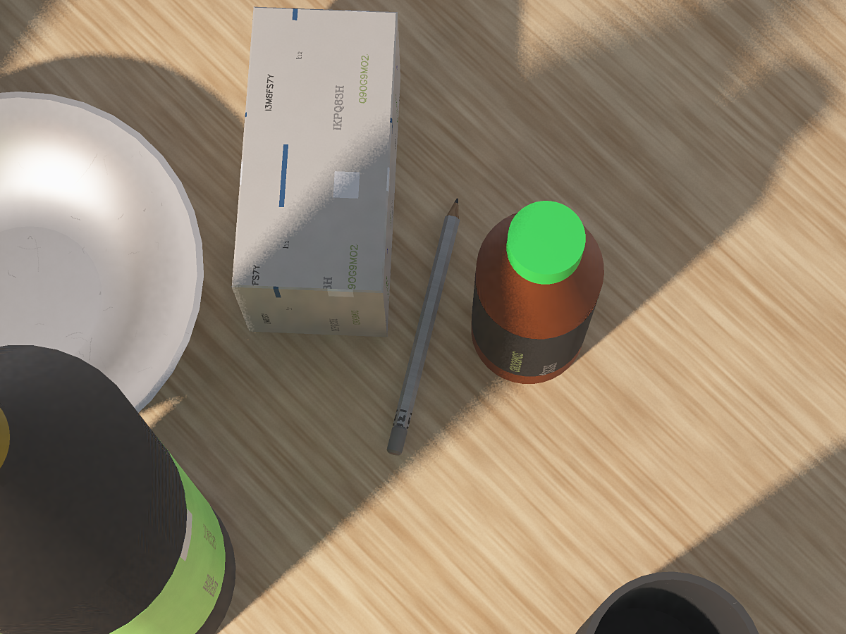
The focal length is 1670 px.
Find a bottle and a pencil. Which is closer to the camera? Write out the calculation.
Bottle: at (535, 292), depth ≈ 66.2 cm
Pencil: at (424, 332), depth ≈ 76.7 cm
Compare the depths: 66.2 < 76.7
Answer: bottle
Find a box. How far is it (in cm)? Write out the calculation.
Pixel: (318, 172)
Edge pixels: (308, 333), (325, 9)
Apparent size = √((325 - 308)² + (333 - 9)²) = 324 px
Real size ≈ 14.6 cm
Depth = focal length × real size / apparent size = 1670 × 14.6 / 324 = 75.3 cm
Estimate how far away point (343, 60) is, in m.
0.733
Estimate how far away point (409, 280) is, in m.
0.781
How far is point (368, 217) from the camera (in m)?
0.713
